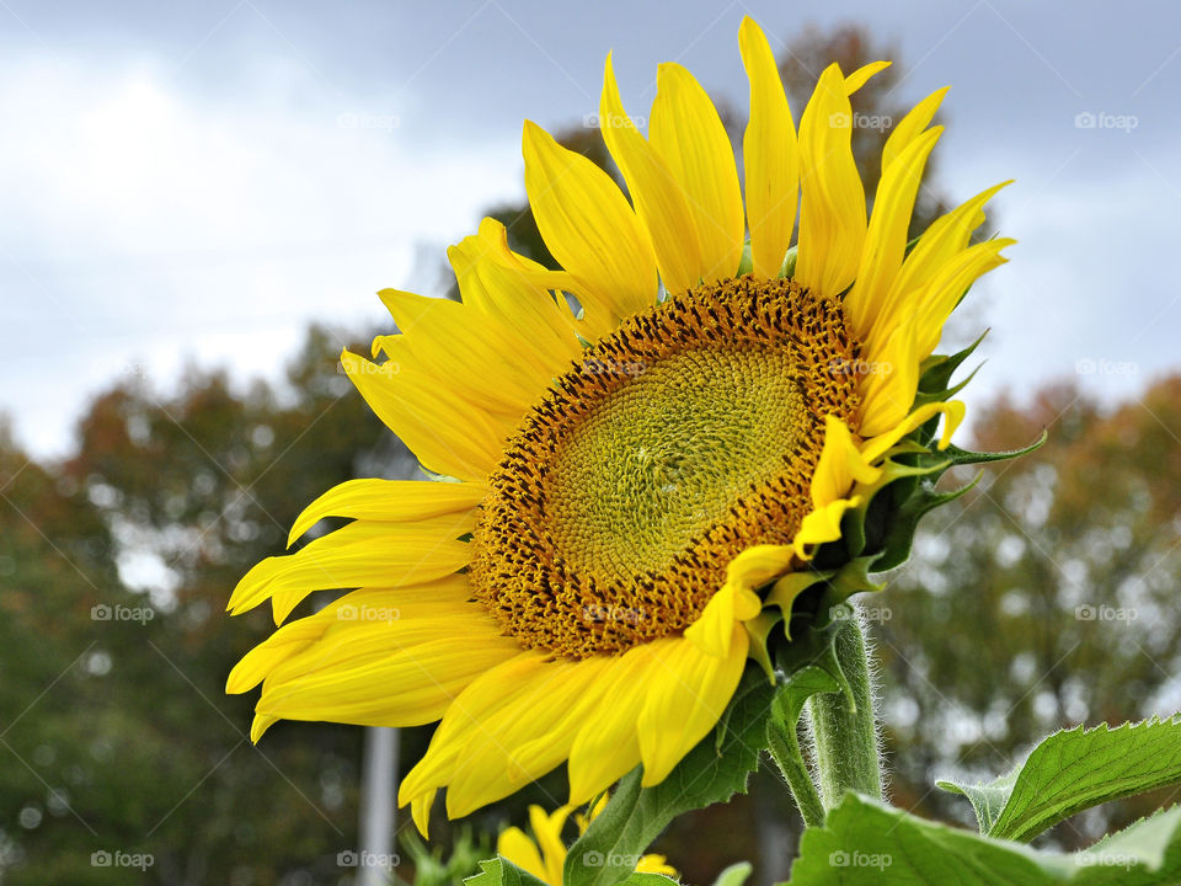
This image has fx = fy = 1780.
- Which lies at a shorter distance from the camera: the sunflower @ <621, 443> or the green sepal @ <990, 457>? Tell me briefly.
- the green sepal
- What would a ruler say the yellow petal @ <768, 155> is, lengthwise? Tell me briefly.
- close to 6.9 cm
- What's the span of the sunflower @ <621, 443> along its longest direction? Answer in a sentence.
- I make the sunflower @ <621, 443> about 25.2 cm.
